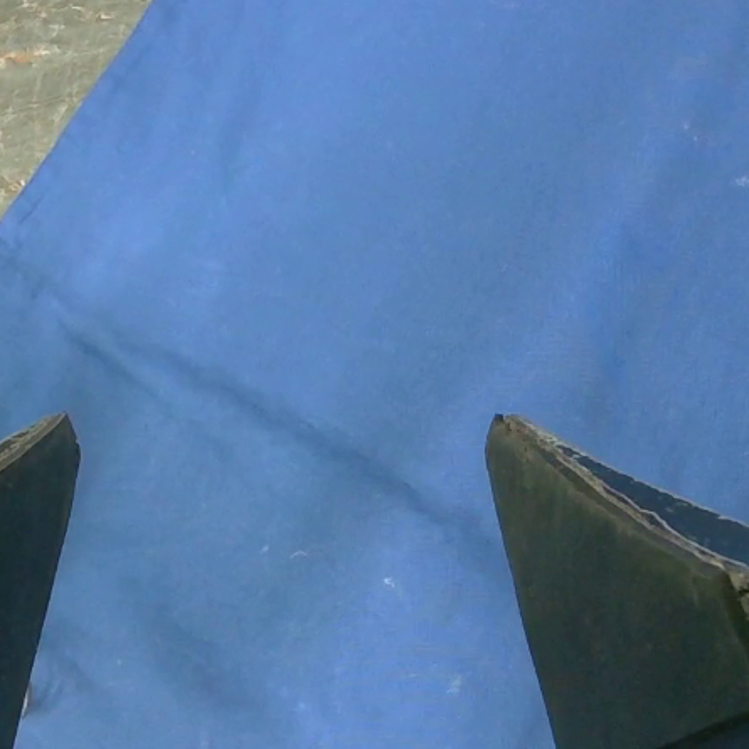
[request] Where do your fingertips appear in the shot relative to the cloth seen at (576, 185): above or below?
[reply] below
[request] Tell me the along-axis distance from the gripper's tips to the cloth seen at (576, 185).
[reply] about 15.1 centimeters
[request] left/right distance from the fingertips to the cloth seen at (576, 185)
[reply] right 11.6 centimeters
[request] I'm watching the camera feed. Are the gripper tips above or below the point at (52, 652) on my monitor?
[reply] above
